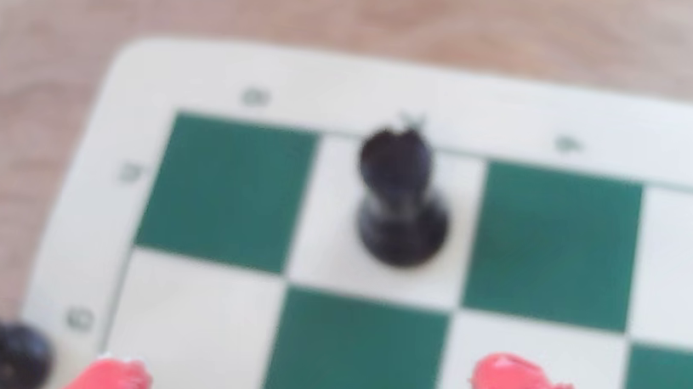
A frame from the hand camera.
Measured in 3D, the distance from the point at column 142, row 177 to the point at column 332, row 345 is 6.2 cm.
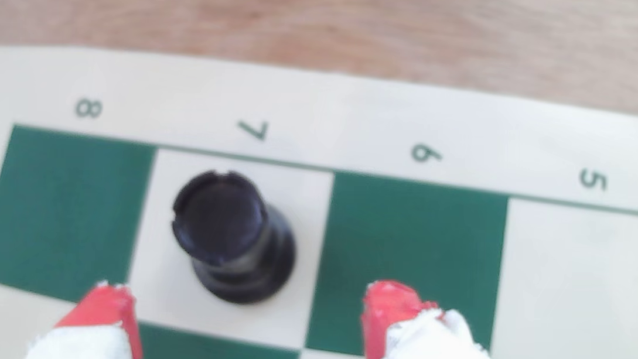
Measured in 3D, the distance from the point at column 164, row 212 to the point at column 71, row 93 is 3.7 cm.
